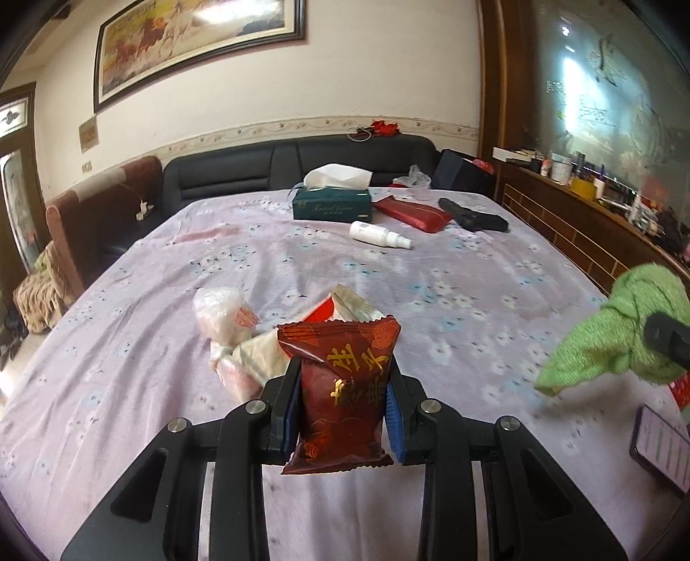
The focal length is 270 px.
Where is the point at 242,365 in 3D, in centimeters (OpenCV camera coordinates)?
(-7.6, 5.9, 18.2)

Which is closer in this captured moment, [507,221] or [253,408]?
[253,408]

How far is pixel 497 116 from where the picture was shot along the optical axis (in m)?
1.111

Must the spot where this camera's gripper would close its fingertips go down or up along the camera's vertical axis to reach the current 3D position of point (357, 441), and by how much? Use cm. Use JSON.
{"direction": "down", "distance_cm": 2.4}

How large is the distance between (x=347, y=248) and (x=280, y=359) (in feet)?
0.789

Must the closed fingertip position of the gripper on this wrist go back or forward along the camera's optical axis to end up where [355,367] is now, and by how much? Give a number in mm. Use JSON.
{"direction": "back", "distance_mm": 40}

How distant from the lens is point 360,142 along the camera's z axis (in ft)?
4.556

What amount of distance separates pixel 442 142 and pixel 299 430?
1.907 meters

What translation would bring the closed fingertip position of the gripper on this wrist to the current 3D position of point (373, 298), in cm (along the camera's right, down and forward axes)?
(3.4, -2.2, 16.8)

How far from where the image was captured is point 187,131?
143.1 centimetres

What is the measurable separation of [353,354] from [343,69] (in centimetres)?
184.2

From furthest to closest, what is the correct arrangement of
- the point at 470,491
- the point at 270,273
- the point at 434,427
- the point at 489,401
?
1. the point at 270,273
2. the point at 489,401
3. the point at 434,427
4. the point at 470,491

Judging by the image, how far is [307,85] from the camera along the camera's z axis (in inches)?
52.53

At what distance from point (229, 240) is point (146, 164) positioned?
170.7 centimetres

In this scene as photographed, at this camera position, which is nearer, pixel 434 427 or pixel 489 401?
pixel 434 427

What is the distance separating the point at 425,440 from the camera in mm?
68

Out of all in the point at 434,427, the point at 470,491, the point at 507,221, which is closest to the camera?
the point at 470,491

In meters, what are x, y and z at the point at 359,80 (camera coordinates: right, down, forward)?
(0.097, -1.322, 1.321)

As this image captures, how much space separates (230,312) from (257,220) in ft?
1.133

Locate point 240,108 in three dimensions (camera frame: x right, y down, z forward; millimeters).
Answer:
(-696, -1203, 1389)

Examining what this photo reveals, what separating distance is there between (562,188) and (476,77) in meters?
1.264

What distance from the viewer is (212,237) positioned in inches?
17.59

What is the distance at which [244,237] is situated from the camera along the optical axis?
44.2 centimetres

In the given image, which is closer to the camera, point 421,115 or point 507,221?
point 507,221

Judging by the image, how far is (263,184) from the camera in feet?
4.671

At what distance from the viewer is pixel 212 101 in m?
1.332

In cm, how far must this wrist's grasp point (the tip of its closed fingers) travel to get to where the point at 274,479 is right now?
10.3
